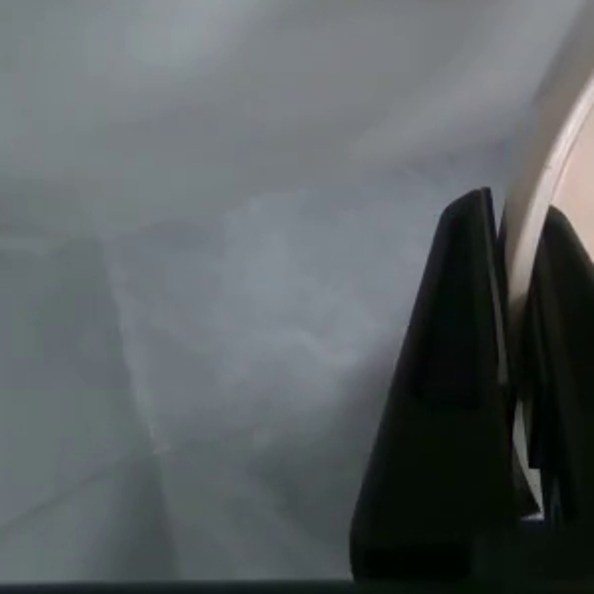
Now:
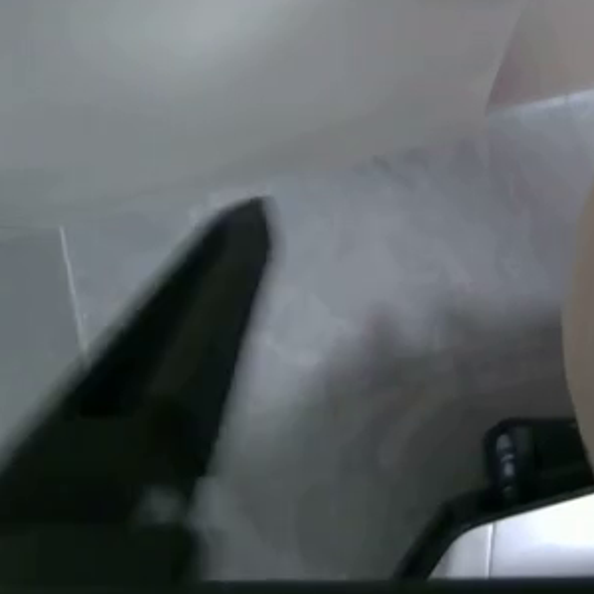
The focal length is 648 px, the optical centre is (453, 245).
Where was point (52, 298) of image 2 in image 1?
[98, 306]
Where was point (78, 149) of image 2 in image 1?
[141, 163]
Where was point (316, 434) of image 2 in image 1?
[356, 432]
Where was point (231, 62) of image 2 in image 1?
[297, 78]
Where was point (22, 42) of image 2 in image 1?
[115, 68]
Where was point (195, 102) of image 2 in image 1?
[257, 116]
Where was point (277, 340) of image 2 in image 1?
[316, 342]
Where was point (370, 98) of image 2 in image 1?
[417, 106]
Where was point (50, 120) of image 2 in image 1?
[123, 137]
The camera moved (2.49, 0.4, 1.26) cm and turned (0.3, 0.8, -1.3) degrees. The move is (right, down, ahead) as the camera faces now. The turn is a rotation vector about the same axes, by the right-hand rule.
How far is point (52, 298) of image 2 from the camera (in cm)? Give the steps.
Match in image 1: (98, 306)
Lens distortion: small
With the camera's turn undone = (98, 306) rotated by (-0.3, -0.8, 1.3) degrees = (85, 302)
Shift in x = 85 - 52 = 33 px
Pixels from centre = 85 - 453 = -368 px
Depth = (focal length * move right - pixels from centre * move ahead) / shift = (648 * 2.49 - (-368) * 1.26) / 33 = (1613.52 - (-463.68)) / 33 = 2077.2 / 33 = 62.9 cm
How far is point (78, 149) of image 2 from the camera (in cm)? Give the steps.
Match in image 1: (141, 163)
Lens distortion: small
With the camera's turn undone = (141, 163) rotated by (-0.3, -0.8, 1.3) degrees = (132, 159)
Shift in x = 132 - 78 = 54 px
Pixels from centre = 132 - 453 = -321 px
Depth = (focal length * move right - pixels from centre * move ahead) / shift = (648 * 2.49 - (-321) * 1.26) / 54 = (1613.52 - (-404.46)) / 54 = 2017.98 / 54 = 37.4 cm
